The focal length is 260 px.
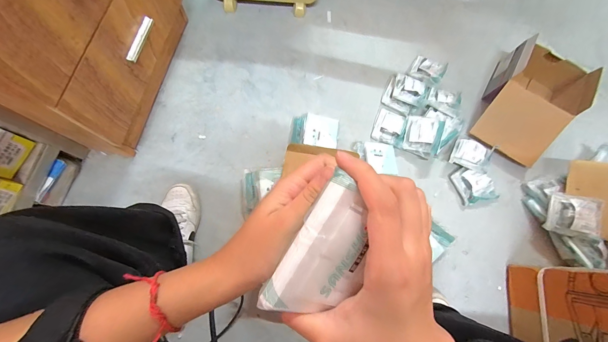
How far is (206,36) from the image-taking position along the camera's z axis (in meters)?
0.739

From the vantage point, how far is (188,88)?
69.0 cm

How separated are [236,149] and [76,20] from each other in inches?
14.42

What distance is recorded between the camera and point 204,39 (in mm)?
734

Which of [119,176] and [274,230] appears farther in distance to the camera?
[119,176]

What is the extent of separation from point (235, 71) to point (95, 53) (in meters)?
0.321

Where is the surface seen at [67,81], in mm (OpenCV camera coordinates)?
(-380, -144, 416)

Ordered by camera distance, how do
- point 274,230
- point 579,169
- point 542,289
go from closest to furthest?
point 274,230 → point 542,289 → point 579,169

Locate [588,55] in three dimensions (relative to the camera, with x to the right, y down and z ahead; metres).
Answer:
(0.847, -0.344, 0.772)

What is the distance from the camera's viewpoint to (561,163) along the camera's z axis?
2.273ft

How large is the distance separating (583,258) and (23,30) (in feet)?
3.630

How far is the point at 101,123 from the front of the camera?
49.8 centimetres

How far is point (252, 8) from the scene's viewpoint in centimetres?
76.4

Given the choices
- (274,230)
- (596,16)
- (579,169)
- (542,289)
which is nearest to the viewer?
(274,230)

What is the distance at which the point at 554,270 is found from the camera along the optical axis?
0.518 m

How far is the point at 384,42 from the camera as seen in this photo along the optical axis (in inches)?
30.43

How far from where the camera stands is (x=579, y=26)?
817mm

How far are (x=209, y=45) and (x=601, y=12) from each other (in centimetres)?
122.7

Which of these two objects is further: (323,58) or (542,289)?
(323,58)

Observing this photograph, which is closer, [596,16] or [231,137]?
[231,137]

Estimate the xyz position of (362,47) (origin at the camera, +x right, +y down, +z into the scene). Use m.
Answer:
(0.171, -0.361, 0.757)

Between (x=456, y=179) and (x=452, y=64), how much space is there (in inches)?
13.53

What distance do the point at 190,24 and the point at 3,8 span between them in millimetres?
499
